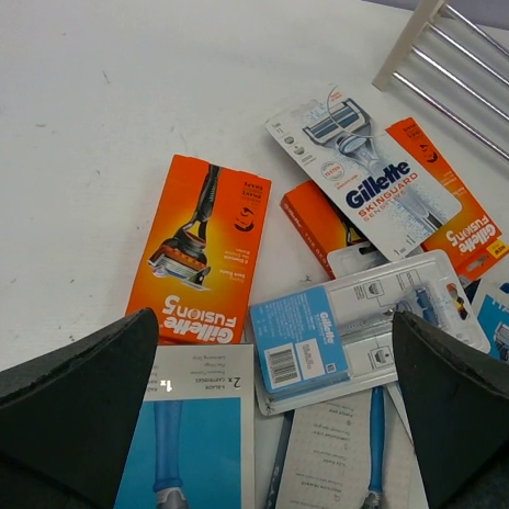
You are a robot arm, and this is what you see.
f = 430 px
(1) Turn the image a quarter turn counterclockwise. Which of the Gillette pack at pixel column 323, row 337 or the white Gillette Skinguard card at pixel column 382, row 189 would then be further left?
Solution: The white Gillette Skinguard card.
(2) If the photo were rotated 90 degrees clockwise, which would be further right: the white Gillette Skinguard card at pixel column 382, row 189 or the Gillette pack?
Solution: The white Gillette Skinguard card.
